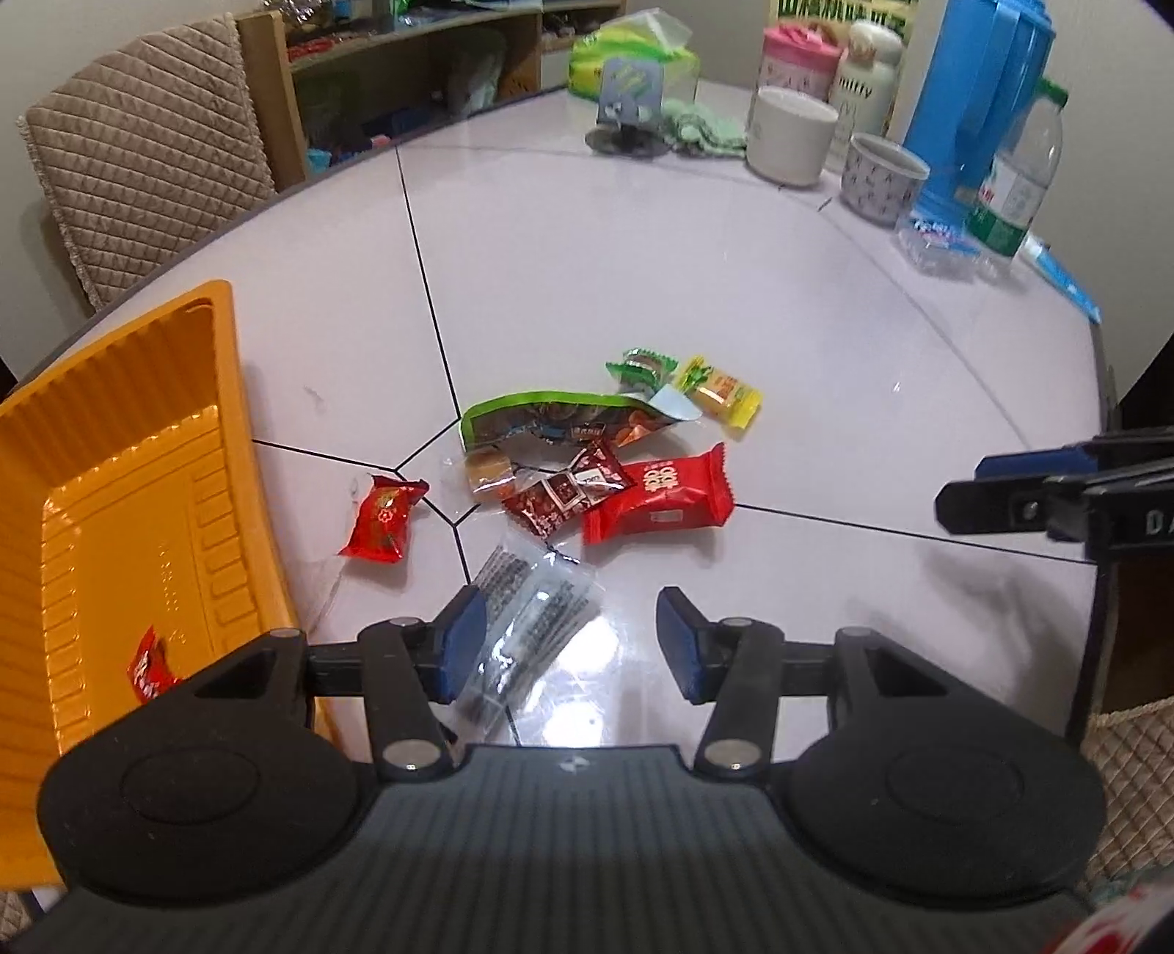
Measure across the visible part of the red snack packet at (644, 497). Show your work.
Physical span ≈ 5.7 cm
Endpoints: (598, 506), (727, 483)
Apparent span = sqrt((727 - 598)^2 + (506 - 483)^2) = 131 px
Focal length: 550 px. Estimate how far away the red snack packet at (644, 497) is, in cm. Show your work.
Distance from the camera = focal length * physical span / apparent span = 550 * 5.7 / 131 = 23.9 cm
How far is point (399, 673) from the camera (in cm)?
8.1
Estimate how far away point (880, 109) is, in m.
0.43
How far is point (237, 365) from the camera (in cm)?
21.3
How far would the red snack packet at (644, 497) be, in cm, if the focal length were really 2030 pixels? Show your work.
Distance from the camera = focal length * physical span / apparent span = 2030 * 5.7 / 131 = 88.3 cm
